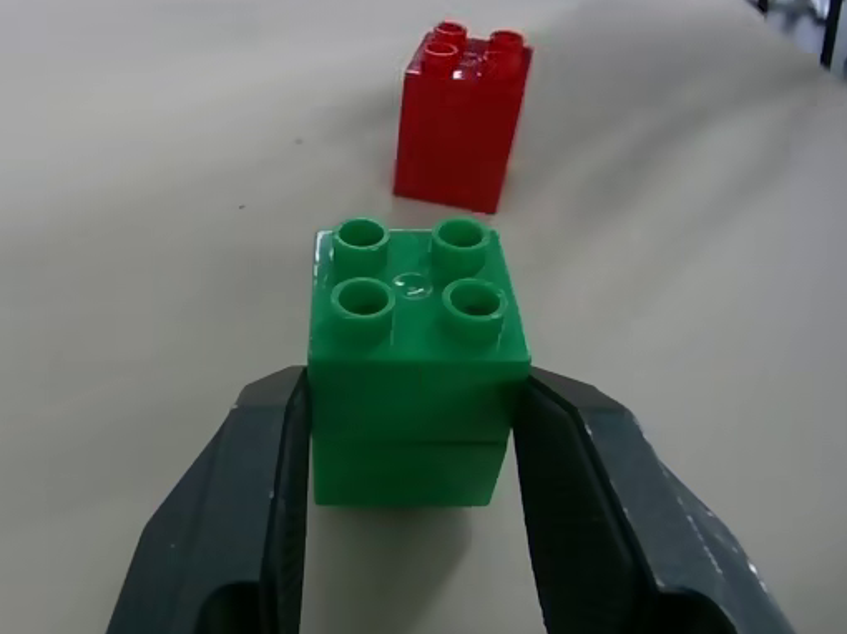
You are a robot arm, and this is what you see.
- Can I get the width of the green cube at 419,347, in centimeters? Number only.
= 3.1
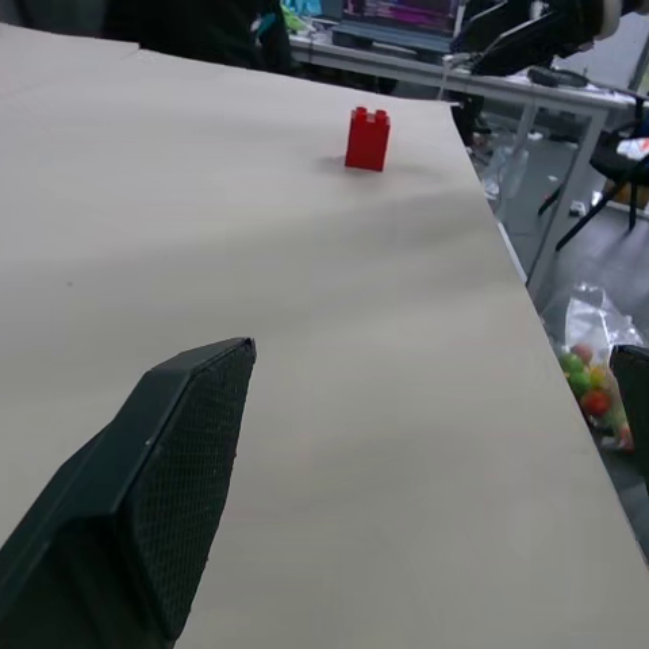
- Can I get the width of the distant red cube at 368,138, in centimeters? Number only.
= 2.8
